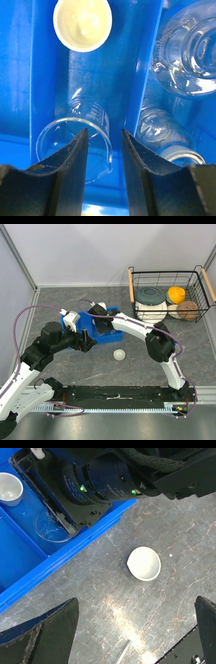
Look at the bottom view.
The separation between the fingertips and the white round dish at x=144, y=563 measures 10.5 inches.
